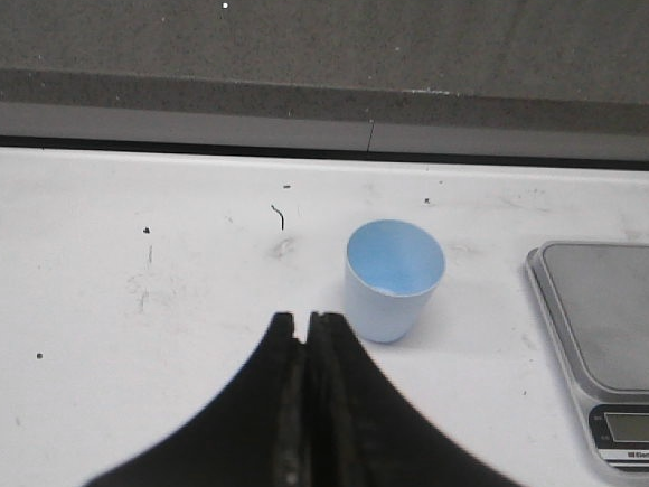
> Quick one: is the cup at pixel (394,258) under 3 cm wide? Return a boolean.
false
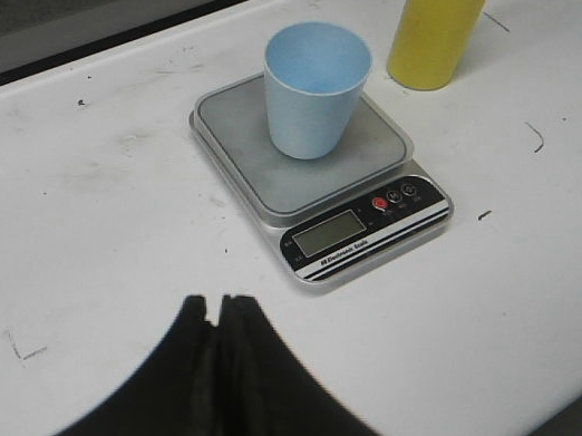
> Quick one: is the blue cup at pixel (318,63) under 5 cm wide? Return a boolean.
false
